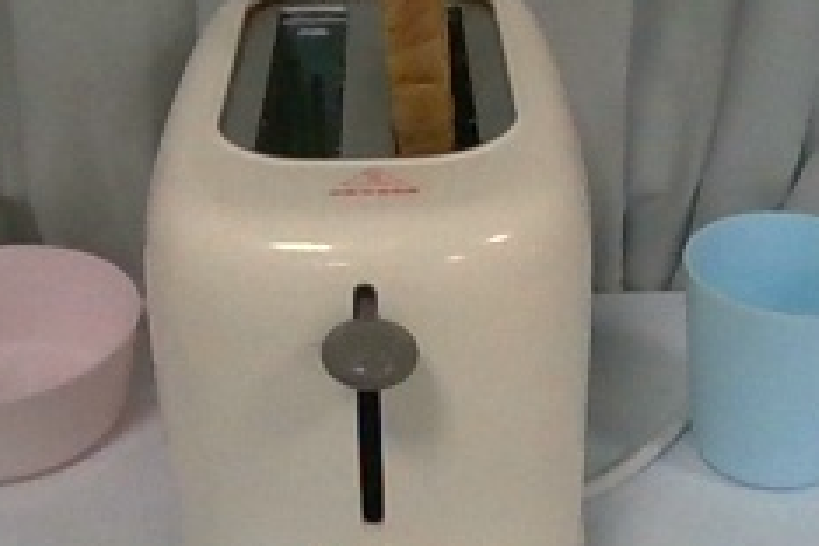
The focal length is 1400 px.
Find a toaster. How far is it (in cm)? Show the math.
Pixel: (372, 313)
Edges: (152, 322), (589, 322)
Span in the image = 589 - 152 = 437 px
True span ≈ 12.1 cm
Distance from the camera = focal length × true span / span in the image = 1400 × 12.1 / 437 = 38.8 cm
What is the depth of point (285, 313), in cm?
36.5
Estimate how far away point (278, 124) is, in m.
0.437
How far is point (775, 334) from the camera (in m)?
0.469
